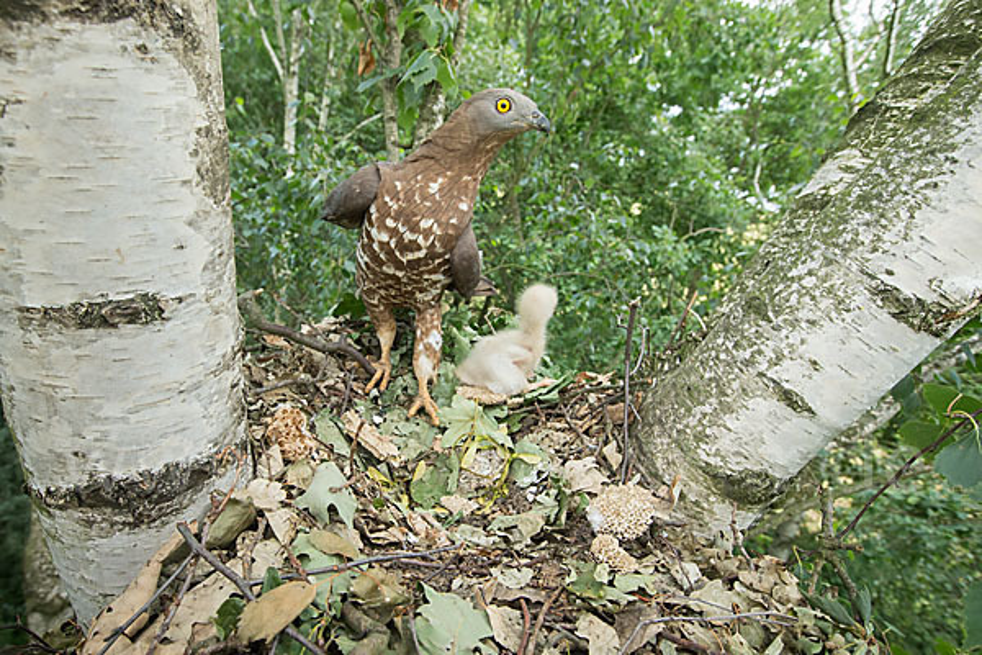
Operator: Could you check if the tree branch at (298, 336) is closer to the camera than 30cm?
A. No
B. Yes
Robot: A.
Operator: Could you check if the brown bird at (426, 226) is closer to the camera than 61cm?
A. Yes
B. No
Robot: B.
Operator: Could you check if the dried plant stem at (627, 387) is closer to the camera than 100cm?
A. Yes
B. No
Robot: A.
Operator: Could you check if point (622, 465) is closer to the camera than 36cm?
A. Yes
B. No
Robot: B.
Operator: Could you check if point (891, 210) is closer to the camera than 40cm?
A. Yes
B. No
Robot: B.
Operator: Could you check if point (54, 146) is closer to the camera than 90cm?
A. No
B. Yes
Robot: B.
